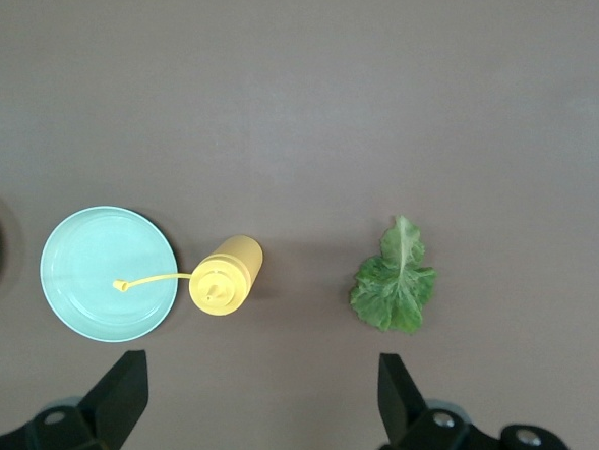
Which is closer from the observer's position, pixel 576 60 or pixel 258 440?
pixel 576 60

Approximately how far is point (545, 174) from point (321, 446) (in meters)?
0.527

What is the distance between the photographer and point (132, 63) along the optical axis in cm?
54.2

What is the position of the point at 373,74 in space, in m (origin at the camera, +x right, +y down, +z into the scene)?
(0.103, -0.209, 0.546)

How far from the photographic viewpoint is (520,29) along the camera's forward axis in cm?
53.8

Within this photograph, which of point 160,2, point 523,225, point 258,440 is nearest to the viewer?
point 160,2

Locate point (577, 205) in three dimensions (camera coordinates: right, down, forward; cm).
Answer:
(40.0, -2.9, 56.8)

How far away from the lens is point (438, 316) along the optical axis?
58.9cm

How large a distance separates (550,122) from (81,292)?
2.362ft

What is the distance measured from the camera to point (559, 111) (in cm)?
55.2

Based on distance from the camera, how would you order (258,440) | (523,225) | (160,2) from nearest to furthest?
(160,2) < (523,225) < (258,440)

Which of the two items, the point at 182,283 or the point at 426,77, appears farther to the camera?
the point at 182,283

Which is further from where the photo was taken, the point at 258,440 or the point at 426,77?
the point at 258,440

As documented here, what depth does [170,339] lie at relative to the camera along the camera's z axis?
593mm

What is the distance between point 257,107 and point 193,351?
37.4 cm

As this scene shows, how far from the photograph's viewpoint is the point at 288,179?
1.847 feet

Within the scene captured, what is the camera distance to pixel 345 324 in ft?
1.937

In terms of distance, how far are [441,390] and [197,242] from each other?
43.1cm

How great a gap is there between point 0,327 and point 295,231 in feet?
1.555

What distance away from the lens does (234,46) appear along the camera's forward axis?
1.771ft

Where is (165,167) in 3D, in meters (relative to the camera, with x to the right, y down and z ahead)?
(-0.193, -0.083, 0.560)

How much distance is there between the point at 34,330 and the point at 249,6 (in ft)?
1.882

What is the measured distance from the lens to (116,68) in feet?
1.782
